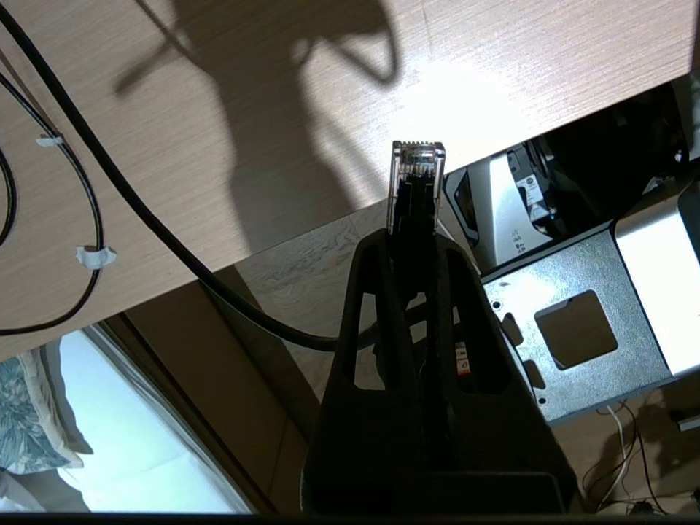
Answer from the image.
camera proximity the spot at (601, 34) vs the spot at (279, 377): the spot at (601, 34)
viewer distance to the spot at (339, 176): 0.4 metres
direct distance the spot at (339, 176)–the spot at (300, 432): 1.3 metres
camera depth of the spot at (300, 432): 1.5 metres
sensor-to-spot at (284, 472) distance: 1.3 metres
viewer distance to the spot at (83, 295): 0.5 metres
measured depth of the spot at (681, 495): 1.6 metres
